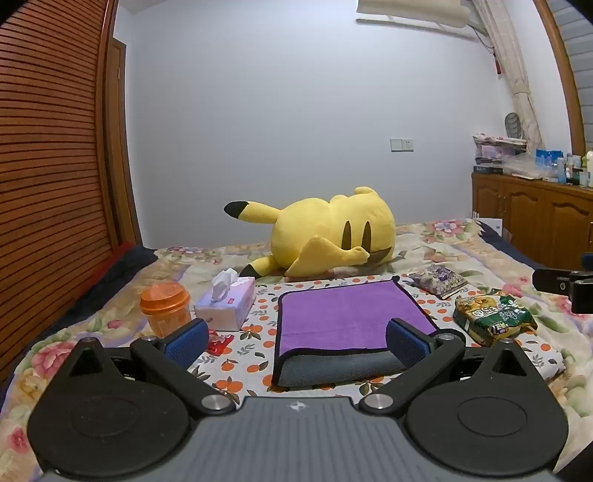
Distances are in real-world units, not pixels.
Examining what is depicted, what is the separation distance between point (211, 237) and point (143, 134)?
0.956 m

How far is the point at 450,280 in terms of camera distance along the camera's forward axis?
59.1cm

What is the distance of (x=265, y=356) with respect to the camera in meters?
0.438

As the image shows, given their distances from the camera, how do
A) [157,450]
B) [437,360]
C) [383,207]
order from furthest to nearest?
[383,207] → [437,360] → [157,450]

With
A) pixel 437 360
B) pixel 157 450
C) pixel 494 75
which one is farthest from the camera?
pixel 494 75

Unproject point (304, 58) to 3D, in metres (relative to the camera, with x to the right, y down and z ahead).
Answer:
(0.035, -1.359, 1.536)

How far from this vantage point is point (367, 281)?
0.697 metres

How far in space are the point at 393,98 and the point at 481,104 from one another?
789 mm

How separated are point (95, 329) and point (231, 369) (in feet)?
1.222

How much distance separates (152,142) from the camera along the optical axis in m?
1.686

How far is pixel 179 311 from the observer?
376 mm

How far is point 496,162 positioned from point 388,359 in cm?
182.9

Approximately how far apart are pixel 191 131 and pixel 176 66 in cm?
55.6

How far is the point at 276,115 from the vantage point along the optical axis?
1.663m

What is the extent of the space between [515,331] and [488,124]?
2.052 m

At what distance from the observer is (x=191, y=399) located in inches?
2.37

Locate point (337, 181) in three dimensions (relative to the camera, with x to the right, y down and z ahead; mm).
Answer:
(251, -513, 1803)

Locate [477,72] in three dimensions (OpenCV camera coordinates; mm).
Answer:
(1424, -1486, 1488)

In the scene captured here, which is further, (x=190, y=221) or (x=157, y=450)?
(x=190, y=221)

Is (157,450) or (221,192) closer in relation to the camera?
(157,450)

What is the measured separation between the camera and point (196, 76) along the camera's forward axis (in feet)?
5.076

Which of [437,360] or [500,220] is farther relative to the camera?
[500,220]

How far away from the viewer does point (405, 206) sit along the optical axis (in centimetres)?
185.1
